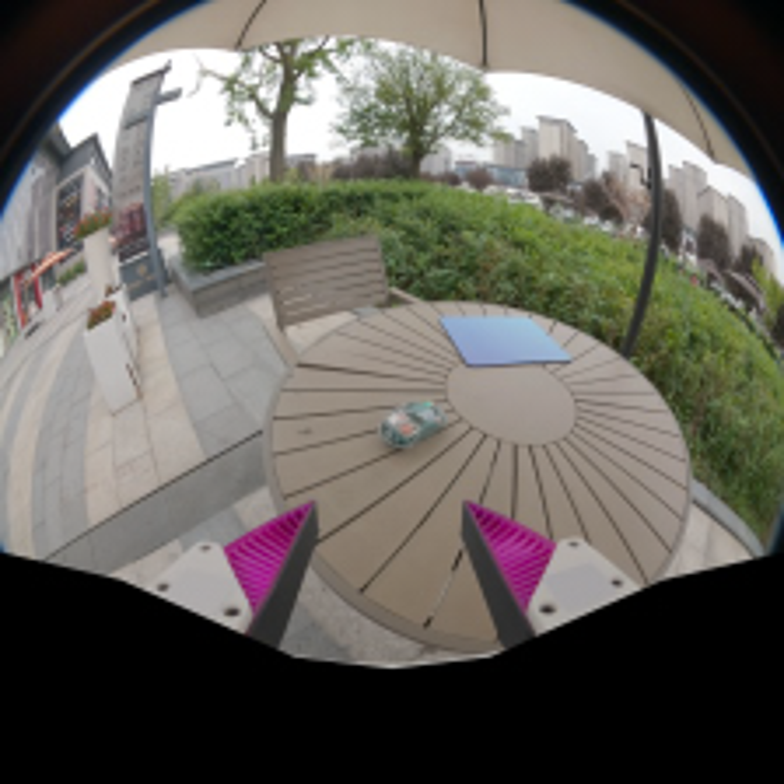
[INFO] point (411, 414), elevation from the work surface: 1.0 inches.
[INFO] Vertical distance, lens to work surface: 12.2 inches.
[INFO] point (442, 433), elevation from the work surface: 0.0 inches.
